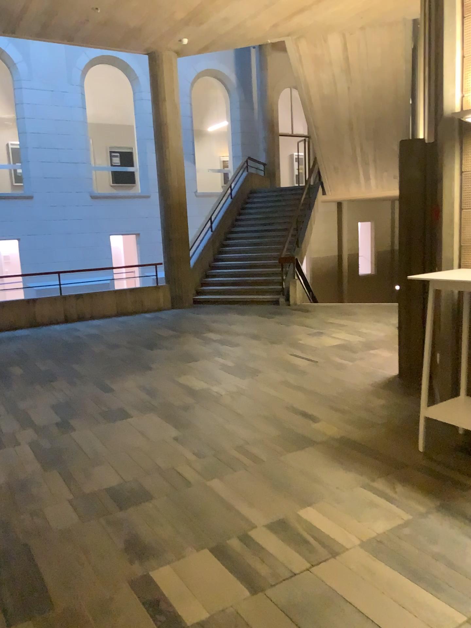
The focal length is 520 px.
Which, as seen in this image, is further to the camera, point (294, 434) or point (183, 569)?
point (294, 434)

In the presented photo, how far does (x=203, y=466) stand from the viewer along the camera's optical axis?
3408 millimetres

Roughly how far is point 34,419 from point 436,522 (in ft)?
10.5

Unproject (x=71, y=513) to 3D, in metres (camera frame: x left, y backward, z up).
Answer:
(0.91, -2.90, -1.14)

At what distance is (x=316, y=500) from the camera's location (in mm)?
2932

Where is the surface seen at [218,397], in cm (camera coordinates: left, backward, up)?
(15, -474, -82)

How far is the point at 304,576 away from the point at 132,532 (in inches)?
36.3

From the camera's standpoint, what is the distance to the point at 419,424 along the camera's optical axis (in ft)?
11.4

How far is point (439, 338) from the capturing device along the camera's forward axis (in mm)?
3666

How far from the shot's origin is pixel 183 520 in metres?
2.78

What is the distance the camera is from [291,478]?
10.5ft

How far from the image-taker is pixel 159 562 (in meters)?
2.44

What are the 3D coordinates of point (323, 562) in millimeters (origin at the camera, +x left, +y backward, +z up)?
(-410, -2391, -1169)

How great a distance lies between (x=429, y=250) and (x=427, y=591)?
9.95 feet

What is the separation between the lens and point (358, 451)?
3.53m

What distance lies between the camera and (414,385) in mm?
4766

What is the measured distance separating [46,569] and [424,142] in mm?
3899

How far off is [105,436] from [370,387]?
241cm

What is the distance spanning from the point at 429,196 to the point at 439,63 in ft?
3.30
